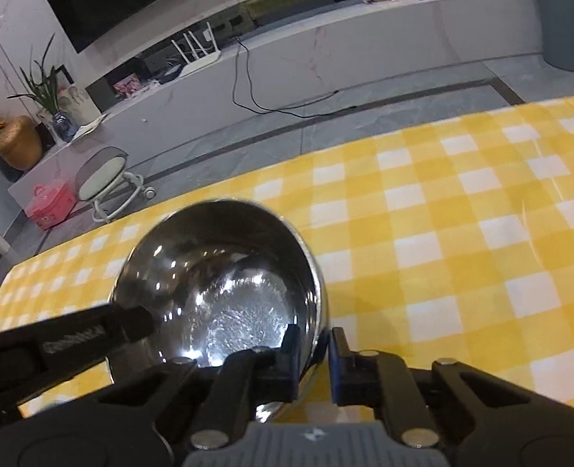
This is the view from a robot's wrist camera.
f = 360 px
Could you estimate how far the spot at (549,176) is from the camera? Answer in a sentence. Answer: It's about 21.8 centimeters away.
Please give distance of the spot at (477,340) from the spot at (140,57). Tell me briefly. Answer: About 182.8 centimeters.
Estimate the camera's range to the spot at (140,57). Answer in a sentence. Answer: The camera is 150.8 centimeters from the spot at (140,57).
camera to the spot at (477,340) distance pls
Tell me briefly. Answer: Roughly 16.7 centimeters.
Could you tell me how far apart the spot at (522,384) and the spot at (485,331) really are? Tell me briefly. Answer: 3.8 centimeters or so.
